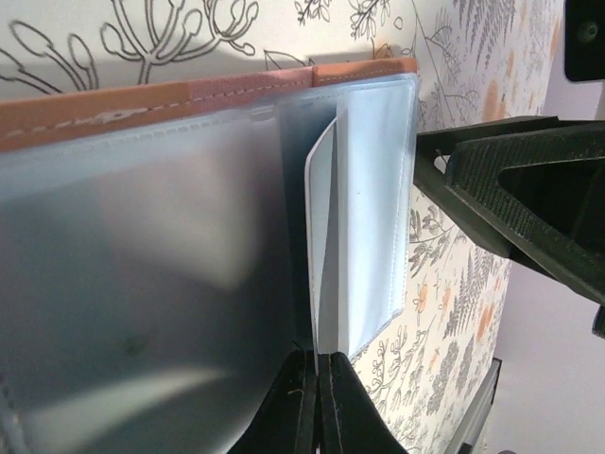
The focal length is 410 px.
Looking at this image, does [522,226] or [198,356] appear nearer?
[198,356]

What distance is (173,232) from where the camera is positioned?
7.5cm

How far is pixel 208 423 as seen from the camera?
0.093 meters

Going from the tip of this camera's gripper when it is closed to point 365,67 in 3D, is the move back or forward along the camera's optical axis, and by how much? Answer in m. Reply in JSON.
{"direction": "forward", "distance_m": 0.024}

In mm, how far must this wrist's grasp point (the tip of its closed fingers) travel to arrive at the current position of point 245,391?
21

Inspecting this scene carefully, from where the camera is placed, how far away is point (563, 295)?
0.587 metres

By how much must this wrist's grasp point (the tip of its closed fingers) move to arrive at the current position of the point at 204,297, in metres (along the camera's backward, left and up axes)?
(0.011, 0.024, 0.020)

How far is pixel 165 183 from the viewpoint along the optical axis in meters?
0.071

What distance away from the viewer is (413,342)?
0.232m

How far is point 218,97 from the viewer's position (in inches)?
3.01

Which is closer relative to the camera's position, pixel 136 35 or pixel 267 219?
pixel 136 35

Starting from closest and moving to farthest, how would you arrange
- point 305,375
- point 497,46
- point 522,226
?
point 305,375 → point 522,226 → point 497,46

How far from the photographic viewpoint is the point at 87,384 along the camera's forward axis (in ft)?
0.212

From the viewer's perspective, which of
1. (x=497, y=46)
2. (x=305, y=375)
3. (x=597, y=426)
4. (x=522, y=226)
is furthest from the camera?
(x=597, y=426)

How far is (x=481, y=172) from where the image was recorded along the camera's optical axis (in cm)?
13.0

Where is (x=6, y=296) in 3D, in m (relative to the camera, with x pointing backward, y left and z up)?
(-0.053, 0.038, -0.009)

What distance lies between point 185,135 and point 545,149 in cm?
11.5

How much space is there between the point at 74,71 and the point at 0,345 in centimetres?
3.9

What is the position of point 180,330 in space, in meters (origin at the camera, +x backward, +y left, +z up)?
(-0.080, 0.024, -0.020)

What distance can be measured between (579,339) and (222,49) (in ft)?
2.240

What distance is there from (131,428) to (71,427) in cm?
1.3

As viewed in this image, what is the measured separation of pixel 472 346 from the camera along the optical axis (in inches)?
15.94

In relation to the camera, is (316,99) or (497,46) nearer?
(316,99)

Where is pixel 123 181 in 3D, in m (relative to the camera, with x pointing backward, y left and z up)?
(-0.065, 0.028, 0.007)

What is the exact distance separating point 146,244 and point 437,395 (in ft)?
1.005

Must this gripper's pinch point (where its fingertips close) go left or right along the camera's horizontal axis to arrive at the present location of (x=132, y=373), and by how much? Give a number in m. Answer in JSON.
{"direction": "left", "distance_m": 0.034}

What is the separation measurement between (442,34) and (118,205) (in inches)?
6.52
